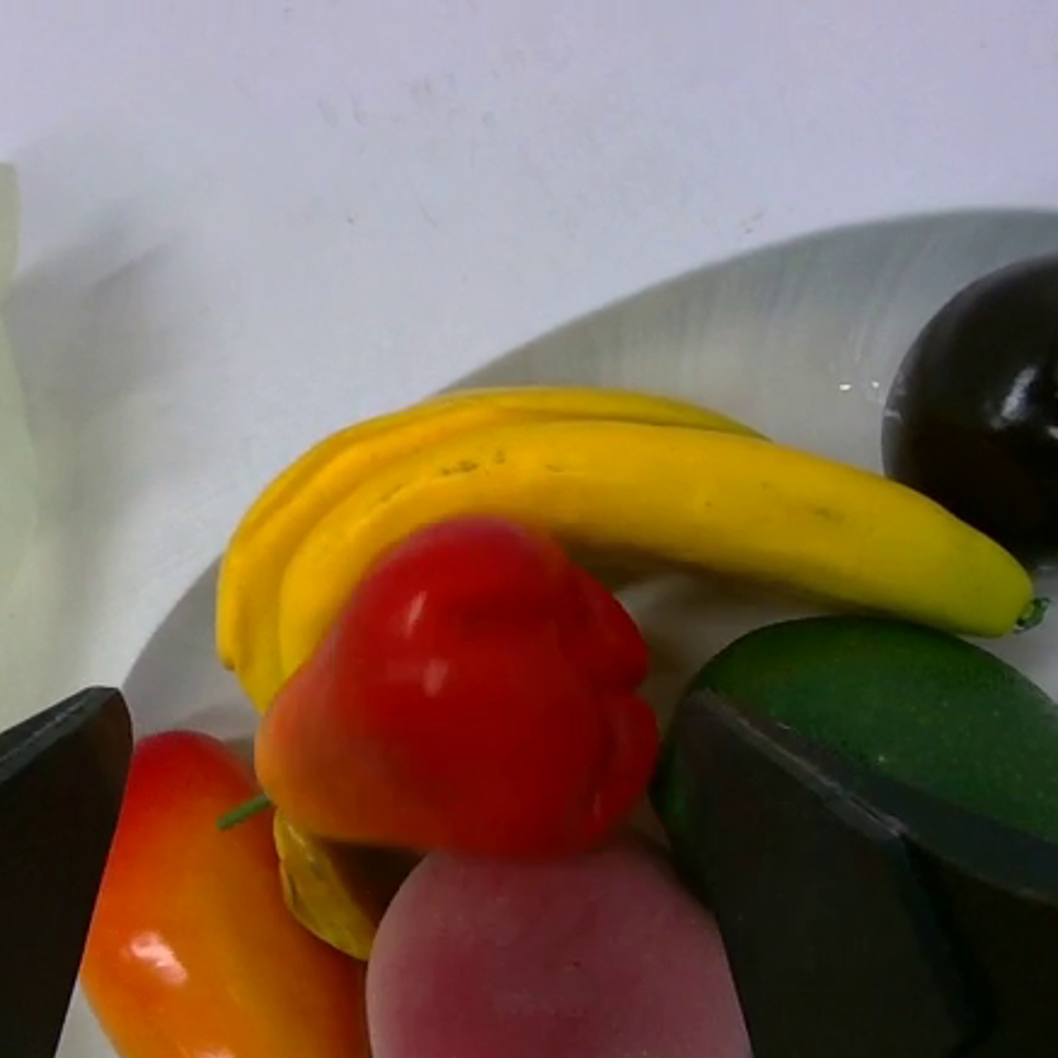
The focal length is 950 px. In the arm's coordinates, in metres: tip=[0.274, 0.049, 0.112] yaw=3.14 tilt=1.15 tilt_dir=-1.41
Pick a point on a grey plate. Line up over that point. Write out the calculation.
Grey plate: pixel (773, 303)
Spot straight below the gripper: (415, 722)
Offset right in the picture: about 0.067 m
Offset up in the picture: about 0.114 m
Picture right, in the arm's axes = (cos(yaw), sin(yaw)) = (cos(3.14), sin(3.14)) = (-1.000, 0.002)
Picture up, in the arm's axes = (-sin(yaw), cos(yaw)) = (-0.002, -1.000)
Move = offset right * picture right + offset up * picture up = 0.067 * (-1.000, 0.002) + 0.114 * (-0.002, -1.000) = (-0.067, -0.114) m
New position = tip + move = (0.274, 0.049) + (-0.067, -0.114) = (0.207, -0.065) m
Length of the move = sqrt((-0.067)^2 + (-0.114)^2) = 0.132 m
Lined up to begin with (within 0.02 m)? 0.132 >= 0.02, so no
